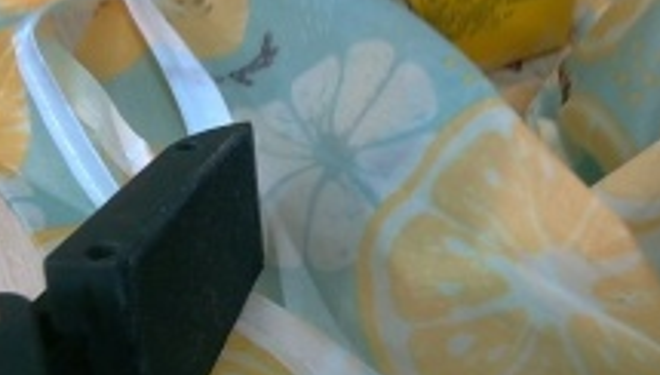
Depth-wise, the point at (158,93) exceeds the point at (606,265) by 5.0 cm.
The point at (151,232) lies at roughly 7.2 cm from the camera.
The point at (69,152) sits 10.9 cm from the camera.
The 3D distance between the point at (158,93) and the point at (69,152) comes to 3.3 cm.
